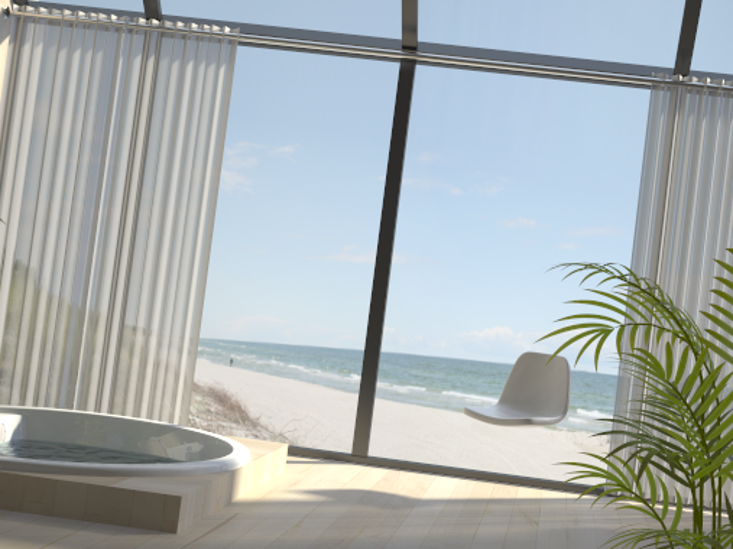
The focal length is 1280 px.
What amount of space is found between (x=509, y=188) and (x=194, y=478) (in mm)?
12304

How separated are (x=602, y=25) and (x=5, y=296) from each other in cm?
1147

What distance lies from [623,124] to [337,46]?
1060 centimetres

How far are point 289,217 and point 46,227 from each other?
10023mm

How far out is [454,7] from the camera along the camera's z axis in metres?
16.7

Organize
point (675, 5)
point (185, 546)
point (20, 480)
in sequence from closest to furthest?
point (185, 546) < point (20, 480) < point (675, 5)

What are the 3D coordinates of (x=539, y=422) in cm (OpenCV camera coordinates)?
(77, 66, 569)

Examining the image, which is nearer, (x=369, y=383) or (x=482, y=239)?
(x=369, y=383)

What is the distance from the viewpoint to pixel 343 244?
16.7 m

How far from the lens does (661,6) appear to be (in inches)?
643

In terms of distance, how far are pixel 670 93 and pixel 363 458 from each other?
7.78 ft

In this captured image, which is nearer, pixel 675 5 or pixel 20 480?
pixel 20 480

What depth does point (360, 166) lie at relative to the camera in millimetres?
16691

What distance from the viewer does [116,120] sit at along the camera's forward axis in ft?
21.7

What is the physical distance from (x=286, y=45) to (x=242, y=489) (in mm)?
2376

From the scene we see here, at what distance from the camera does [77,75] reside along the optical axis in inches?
262

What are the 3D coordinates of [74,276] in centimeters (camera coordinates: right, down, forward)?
(-147, 1, 664)

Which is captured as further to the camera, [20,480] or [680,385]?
[680,385]

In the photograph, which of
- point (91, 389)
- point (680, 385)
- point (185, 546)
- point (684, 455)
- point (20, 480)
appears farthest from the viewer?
point (91, 389)

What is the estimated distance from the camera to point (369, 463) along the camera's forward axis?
644 cm

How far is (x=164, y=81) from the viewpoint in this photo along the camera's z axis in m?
6.59

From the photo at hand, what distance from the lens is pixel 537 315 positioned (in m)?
16.5

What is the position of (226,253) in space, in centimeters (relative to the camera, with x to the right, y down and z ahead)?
(-176, -27, 1642)
